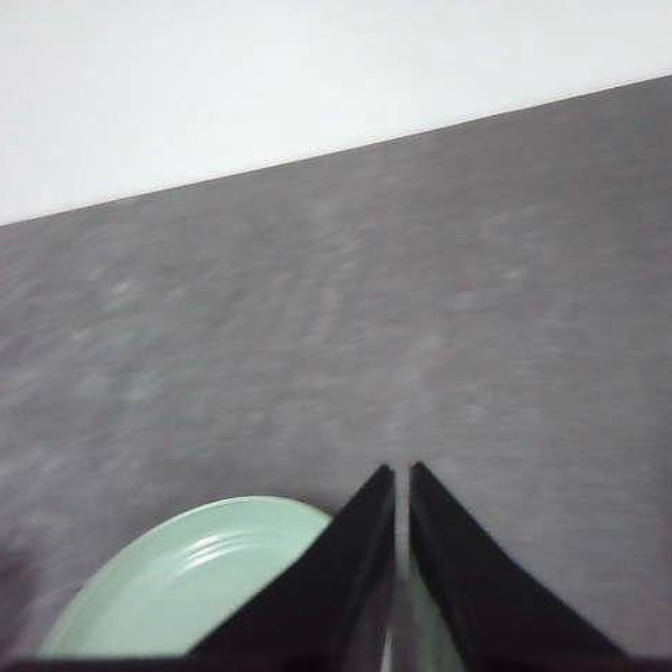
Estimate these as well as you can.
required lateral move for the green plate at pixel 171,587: left
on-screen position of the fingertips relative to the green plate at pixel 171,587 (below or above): above
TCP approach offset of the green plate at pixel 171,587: 0.188 m
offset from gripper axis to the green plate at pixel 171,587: 0.133 m left; 0.200 m down
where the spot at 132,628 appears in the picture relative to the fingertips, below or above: below
